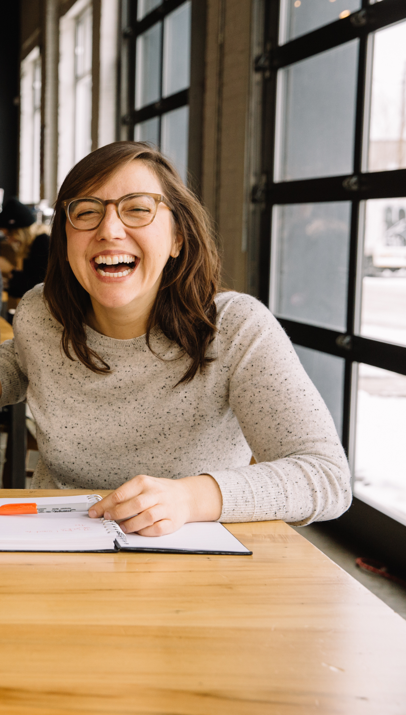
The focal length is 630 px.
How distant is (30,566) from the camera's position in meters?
0.73

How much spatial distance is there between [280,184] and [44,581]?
2.53 metres

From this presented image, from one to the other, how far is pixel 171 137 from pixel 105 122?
4.91 ft

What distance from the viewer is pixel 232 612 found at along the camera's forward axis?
0.64 metres

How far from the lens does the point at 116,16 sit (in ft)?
17.9

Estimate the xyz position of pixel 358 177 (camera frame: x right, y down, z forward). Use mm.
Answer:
(576, -666, 2332)

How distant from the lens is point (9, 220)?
4391mm

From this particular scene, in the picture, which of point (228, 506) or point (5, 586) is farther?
point (228, 506)

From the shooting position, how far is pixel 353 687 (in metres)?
0.53

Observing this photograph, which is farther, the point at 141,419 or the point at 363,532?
the point at 363,532

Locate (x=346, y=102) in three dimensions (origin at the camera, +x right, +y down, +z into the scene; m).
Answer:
(0.56, -0.99, 2.46)

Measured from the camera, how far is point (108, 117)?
220 inches

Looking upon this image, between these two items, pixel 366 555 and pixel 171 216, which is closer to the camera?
pixel 171 216

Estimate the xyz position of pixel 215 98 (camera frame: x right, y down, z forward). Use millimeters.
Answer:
(66, -1411, 3426)

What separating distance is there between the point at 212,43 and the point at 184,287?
270 cm

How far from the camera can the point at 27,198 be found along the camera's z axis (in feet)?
32.6

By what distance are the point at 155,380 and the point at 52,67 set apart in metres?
8.00

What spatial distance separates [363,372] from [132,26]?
398 centimetres

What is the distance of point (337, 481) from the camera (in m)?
0.97

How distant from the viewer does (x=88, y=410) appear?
1196mm

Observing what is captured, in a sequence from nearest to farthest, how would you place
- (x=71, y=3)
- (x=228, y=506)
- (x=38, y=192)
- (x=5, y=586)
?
(x=5, y=586)
(x=228, y=506)
(x=71, y=3)
(x=38, y=192)

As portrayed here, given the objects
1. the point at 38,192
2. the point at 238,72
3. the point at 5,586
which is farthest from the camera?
the point at 38,192

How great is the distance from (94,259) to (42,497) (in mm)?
442
